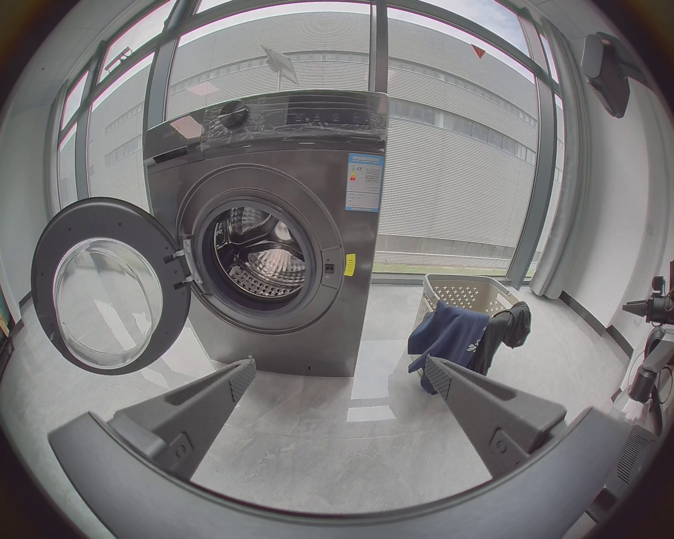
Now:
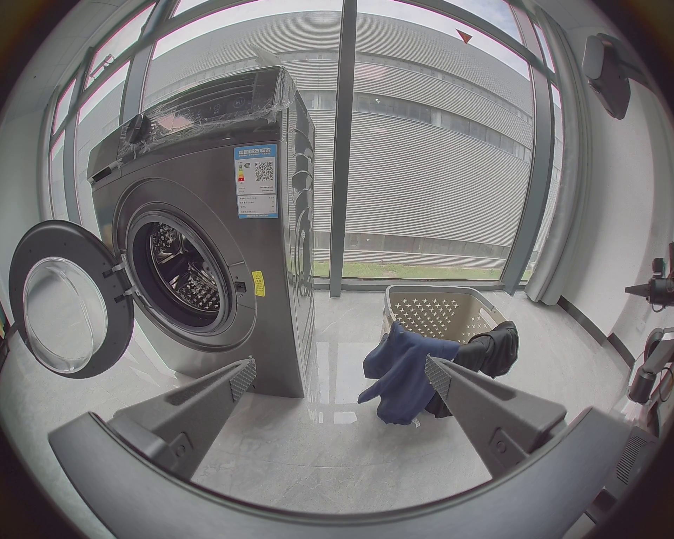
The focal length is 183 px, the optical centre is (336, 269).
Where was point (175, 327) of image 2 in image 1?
[236, 313]
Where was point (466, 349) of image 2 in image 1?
[493, 321]
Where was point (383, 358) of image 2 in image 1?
[429, 332]
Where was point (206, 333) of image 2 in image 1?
[274, 316]
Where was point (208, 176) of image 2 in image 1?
[320, 172]
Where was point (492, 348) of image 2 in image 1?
[512, 321]
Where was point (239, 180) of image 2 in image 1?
[351, 179]
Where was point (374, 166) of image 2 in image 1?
[399, 170]
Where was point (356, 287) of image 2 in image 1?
[379, 280]
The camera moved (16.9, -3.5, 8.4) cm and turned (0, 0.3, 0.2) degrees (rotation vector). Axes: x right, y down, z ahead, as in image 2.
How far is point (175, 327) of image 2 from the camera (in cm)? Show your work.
Same point in image 1: (236, 313)
Lens distortion: too large to triangulate
Depth ≈ 40.3 cm
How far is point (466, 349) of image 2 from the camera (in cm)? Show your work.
Same point in image 1: (493, 321)
Lens distortion: too large to triangulate
Depth ≈ 37.0 cm
